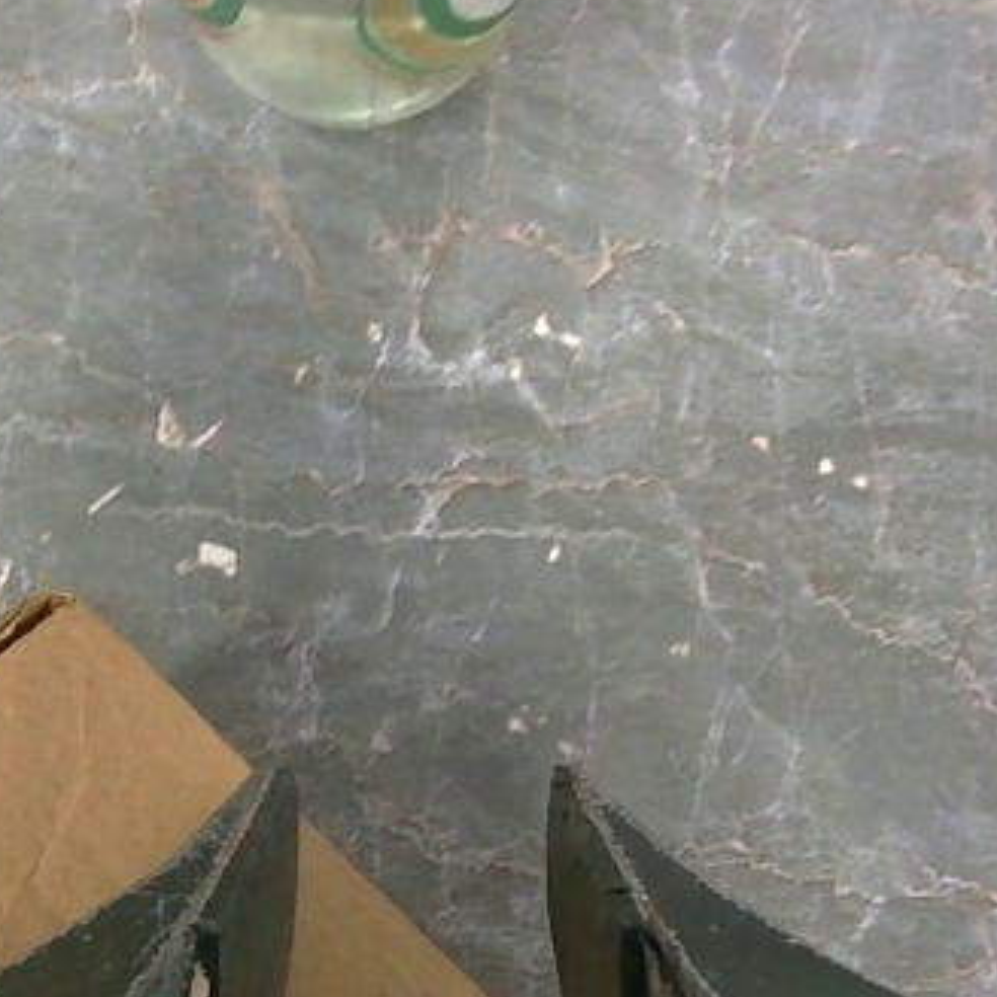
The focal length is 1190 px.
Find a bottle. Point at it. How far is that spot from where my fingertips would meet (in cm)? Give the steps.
Where the fingertips would meet: pixel (417, 804), depth: about 14.9 cm
Bottle: pixel (351, 25), depth: about 17.1 cm
Ahead = object depth - fingertip depth = 17.1 - 14.9 = 2.2 cm
Right of the fingertips: about -1.0 cm
Down from the fingertips: about -11.0 cm
Straight-line distance = sqrt(ahead^2 + right^2 + down^2) = sqrt(2.2^2 + (-1.0)^2 + (-11.0)^2) = 11.3 cm
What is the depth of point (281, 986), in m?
0.13
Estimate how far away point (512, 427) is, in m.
0.22
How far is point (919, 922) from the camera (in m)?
0.23
